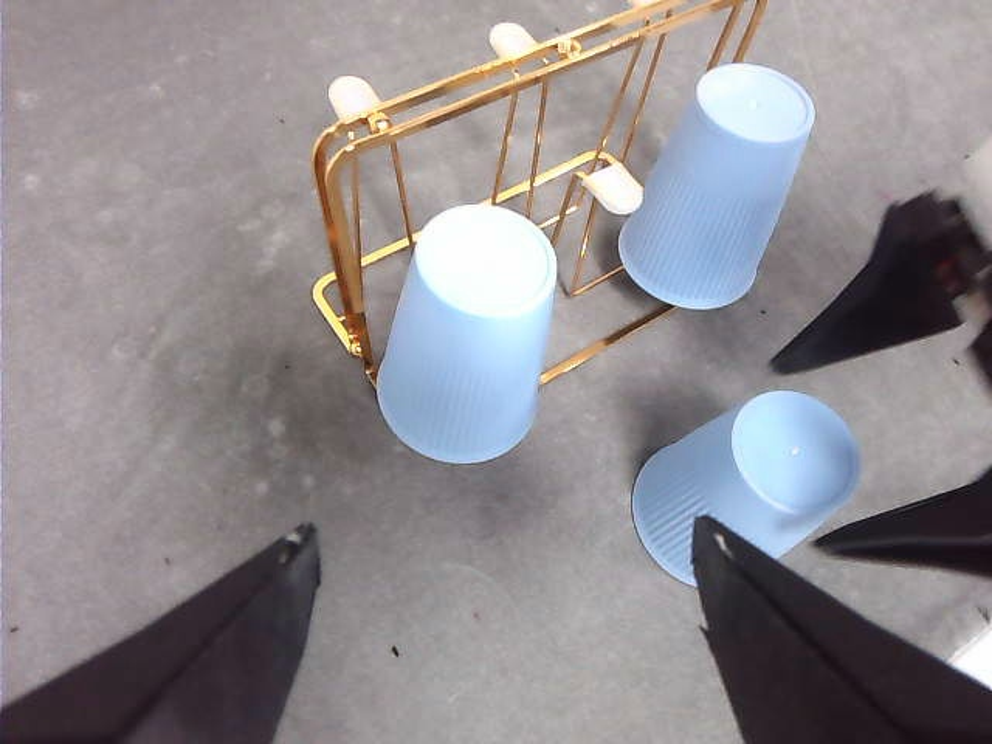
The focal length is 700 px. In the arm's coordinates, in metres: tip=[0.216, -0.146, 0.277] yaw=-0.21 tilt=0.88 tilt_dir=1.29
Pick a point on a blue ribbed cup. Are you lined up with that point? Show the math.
Blue ribbed cup: pixel (693, 244)
Spot straight below the gripper: (469, 696)
Error right in the picture ≈ 0.111 m
Error up in the picture ≈ 0.208 m
Picture right, in the arm's axes = (cos(yaw), sin(yaw)) = (cos(-0.21), sin(-0.21)) = (0.978, -0.208)
Picture up, in the arm's axes = (-sin(yaw), cos(yaw)) = (0.208, 0.978)
Move = error right × picture right + error up × picture up = 0.111 × (0.978, -0.208) + 0.208 × (0.208, 0.978) = (0.152, 0.180) m
Target = tip + move = (0.216, -0.146) + (0.152, 0.180) = (0.368, 0.034) m
Length of the move = √(0.152² + 0.180²) = 0.236 m
Lined up (within 0.02 m)? 0.236 ≥ 0.02, so no
